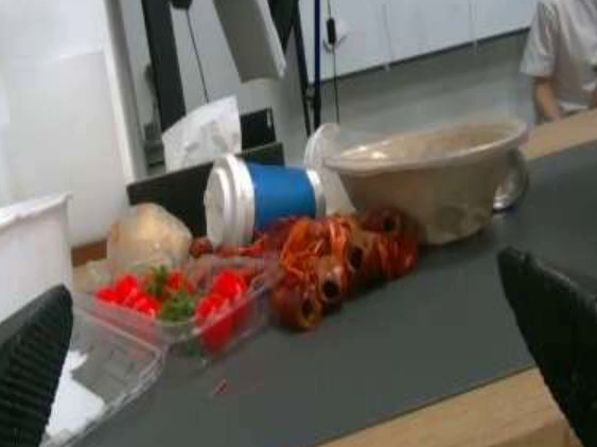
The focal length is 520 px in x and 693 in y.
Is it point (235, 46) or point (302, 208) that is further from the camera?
point (235, 46)

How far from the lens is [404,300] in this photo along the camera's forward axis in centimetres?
36.6

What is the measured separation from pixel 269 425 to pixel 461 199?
0.241 m

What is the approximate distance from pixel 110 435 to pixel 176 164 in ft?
1.673

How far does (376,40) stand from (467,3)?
1.697ft

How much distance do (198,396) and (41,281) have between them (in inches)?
9.45

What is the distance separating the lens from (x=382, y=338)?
0.321 metres

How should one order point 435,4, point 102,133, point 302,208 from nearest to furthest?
1. point 302,208
2. point 102,133
3. point 435,4

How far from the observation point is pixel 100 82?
720mm

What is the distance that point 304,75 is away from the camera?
266.1 centimetres

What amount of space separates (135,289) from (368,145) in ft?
0.963

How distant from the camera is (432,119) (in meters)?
3.223

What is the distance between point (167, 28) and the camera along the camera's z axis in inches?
36.21

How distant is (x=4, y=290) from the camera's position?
42.2 centimetres

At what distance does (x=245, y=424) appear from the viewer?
0.263 m

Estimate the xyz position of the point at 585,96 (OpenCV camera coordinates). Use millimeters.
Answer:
(1075, -355, 2068)

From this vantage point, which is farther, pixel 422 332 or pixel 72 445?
pixel 422 332

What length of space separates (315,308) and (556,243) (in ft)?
0.618

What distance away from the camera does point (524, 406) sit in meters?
0.235

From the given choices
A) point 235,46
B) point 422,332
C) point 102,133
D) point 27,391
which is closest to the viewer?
point 27,391

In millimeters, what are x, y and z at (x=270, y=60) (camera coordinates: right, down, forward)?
(-70, -310, 1333)

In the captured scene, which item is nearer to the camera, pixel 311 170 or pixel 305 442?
pixel 305 442

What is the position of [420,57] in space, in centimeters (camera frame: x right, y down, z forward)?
(64.5, -65.8, 285.1)
